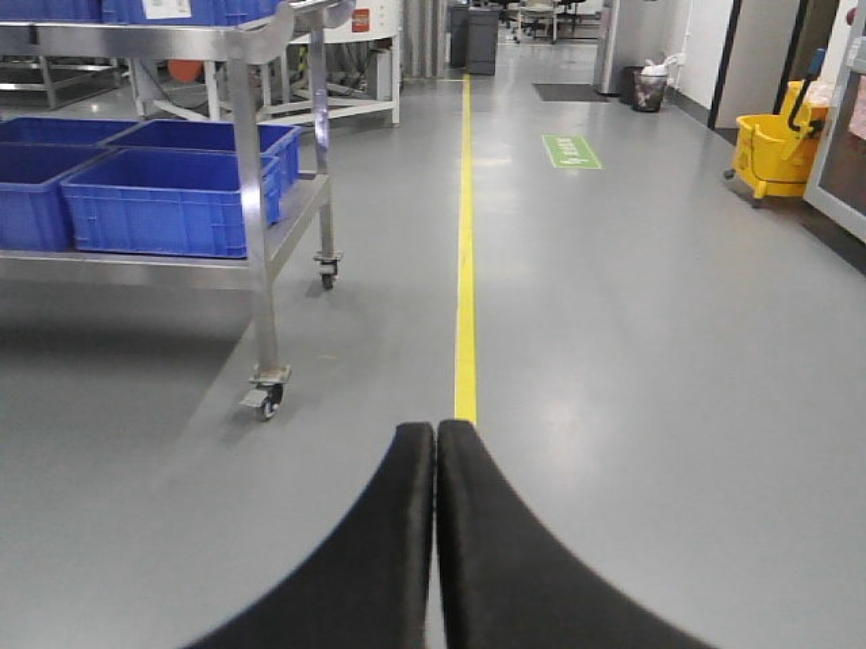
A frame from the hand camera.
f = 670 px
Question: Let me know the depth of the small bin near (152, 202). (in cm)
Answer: 152.8

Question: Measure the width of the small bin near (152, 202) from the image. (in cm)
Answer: 40.1

